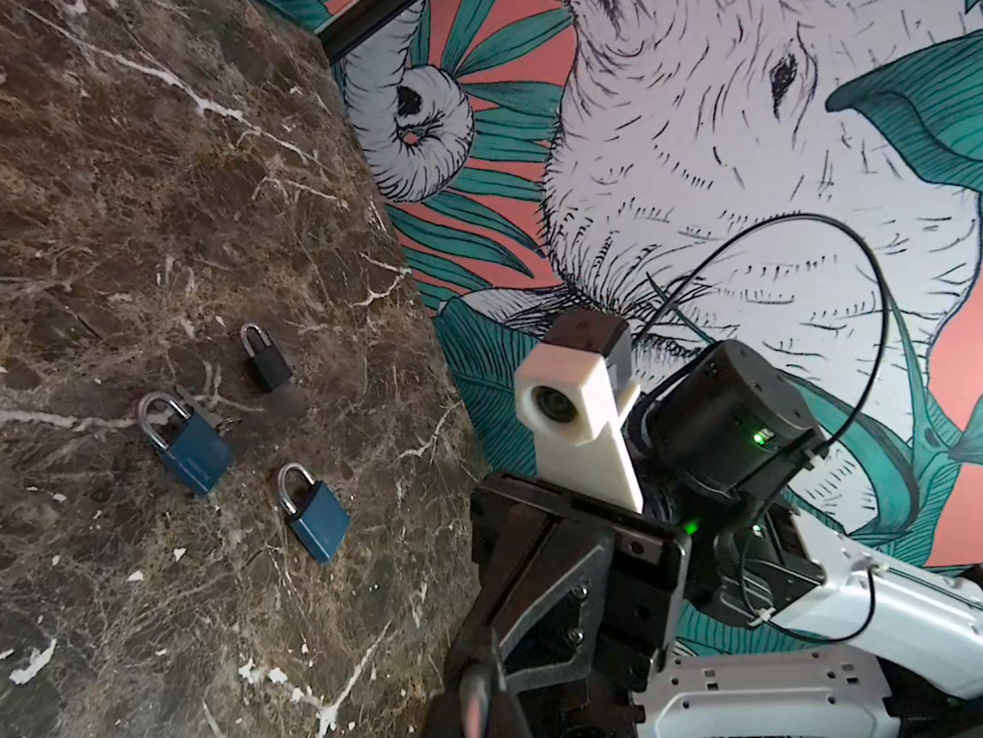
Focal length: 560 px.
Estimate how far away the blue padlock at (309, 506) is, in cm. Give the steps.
Actual size ≈ 7.2 cm
Endpoints: (281, 467), (339, 548)
Size in the image = √((339 - 281)² + (548 - 467)²) = 100 px
Distance = focal length · actual size / size in the image = 560 · 7.2 / 100 = 40.3 cm
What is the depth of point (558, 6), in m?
0.689
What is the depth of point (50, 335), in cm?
30.5
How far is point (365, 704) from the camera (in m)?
0.423
